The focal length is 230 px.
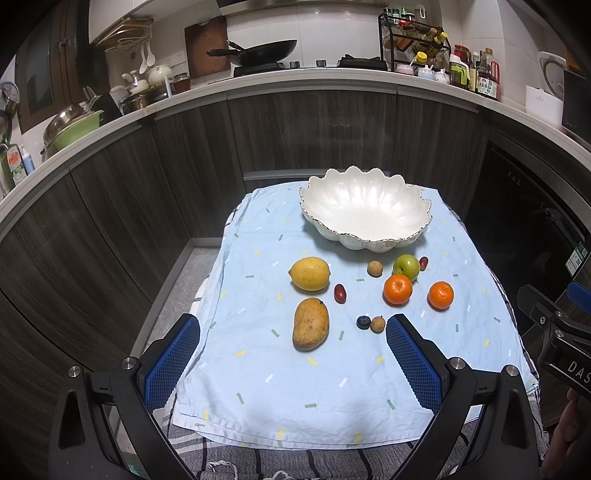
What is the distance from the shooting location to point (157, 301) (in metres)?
0.861

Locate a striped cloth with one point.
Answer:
[296,465]

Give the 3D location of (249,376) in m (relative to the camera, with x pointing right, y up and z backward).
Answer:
(-0.057, -0.165, -0.264)

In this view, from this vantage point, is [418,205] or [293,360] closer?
[293,360]

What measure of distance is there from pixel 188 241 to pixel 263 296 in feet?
3.052

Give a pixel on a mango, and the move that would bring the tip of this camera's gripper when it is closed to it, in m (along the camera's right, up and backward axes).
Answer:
[310,324], offset (0.024, -0.061, -0.156)

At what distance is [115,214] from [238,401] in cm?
73.9

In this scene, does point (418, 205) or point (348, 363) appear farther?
point (418, 205)

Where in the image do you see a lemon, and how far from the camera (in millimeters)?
[310, 273], 337 millimeters

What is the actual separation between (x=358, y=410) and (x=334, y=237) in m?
0.278

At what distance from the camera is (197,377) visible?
25.9 centimetres

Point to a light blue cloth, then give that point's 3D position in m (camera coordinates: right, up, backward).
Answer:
(332, 388), at (0.050, -0.171, -0.245)

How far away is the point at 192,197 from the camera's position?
959mm

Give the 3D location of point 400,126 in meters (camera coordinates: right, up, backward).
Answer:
(0.376, 0.437, -0.646)

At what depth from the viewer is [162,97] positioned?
0.918 meters

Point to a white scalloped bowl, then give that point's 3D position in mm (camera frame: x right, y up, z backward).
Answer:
[366, 216], at (165, 79, -490)

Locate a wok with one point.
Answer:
(259,50)

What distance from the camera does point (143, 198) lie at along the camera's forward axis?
752 mm

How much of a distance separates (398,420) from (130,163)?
1.021 metres

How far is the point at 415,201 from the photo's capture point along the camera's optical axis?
1.480ft

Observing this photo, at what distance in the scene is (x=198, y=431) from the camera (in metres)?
0.197

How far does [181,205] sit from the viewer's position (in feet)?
3.261

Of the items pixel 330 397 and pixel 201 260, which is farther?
pixel 201 260
